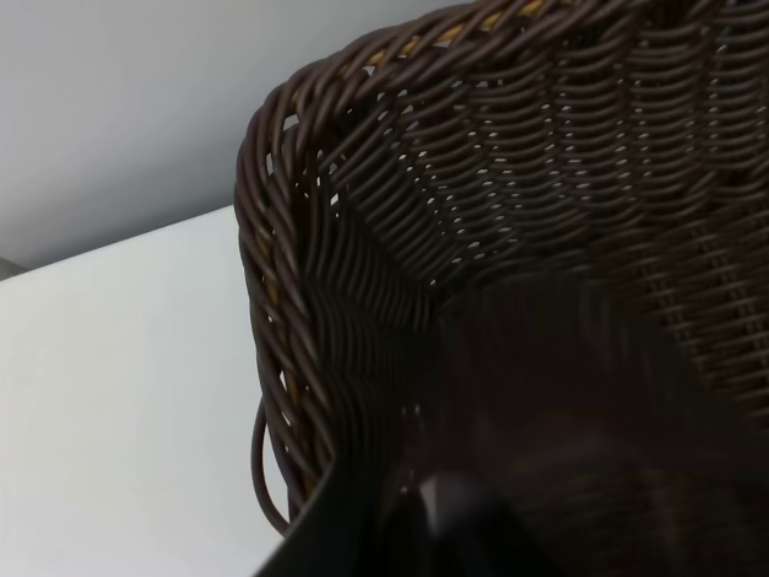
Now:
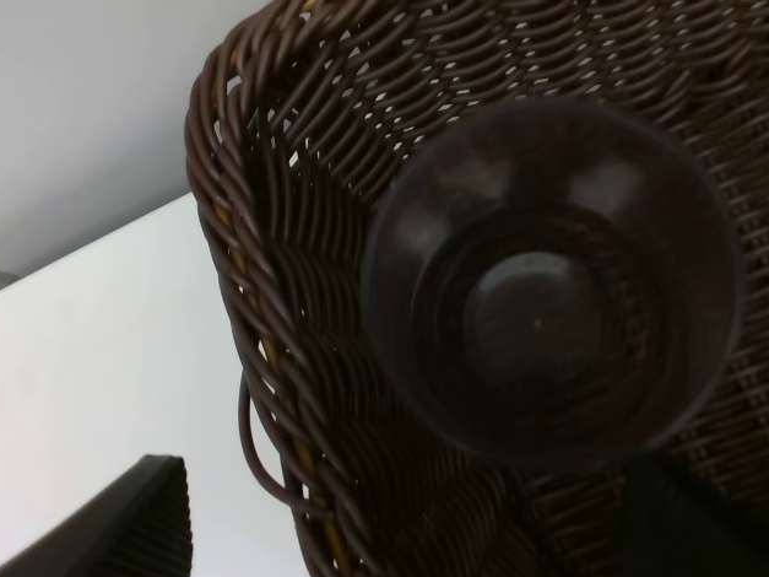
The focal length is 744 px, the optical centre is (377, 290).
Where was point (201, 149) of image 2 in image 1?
[252, 179]
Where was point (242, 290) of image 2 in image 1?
[271, 320]
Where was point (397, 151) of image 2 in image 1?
[430, 205]
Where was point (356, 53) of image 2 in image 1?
[409, 110]
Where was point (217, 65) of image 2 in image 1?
[278, 102]
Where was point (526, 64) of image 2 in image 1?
[564, 144]
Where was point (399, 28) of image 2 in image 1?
[454, 94]
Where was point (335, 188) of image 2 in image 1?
[367, 233]
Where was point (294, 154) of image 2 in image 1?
[335, 195]
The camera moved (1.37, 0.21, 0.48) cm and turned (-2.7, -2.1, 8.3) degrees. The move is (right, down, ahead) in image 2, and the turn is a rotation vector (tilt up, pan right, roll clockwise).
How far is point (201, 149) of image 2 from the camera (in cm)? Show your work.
Same point in image 1: (252, 179)
Lens distortion: small
Corrected for the turn = (252, 179) rotated by (2.7, 2.1, -8.3) degrees = (262, 161)
Disparity in x = 262 - 201 = 61 px
Pixels from centre = 262 - 377 = -115 px
Depth = (focal length * move right - pixels from centre * move ahead) / disparity = (744 * 1.37 - (-115) * 0.48) / 61 = (1019.28 - (-55.2)) / 61 = 1074.48 / 61 = 17.6 cm
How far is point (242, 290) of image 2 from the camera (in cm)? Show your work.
Same point in image 1: (271, 320)
Lens distortion: small
Corrected for the turn = (271, 320) rotated by (2.7, 2.1, -8.3) degrees = (302, 298)
Disparity in x = 302 - 242 = 60 px
Pixels from centre = 302 - 377 = -75 px
Depth = (focal length * move right - pixels from centre * move ahead) / disparity = (744 * 1.37 - (-75) * 0.48) / 60 = (1019.28 - (-36)) / 60 = 1055.28 / 60 = 17.6 cm
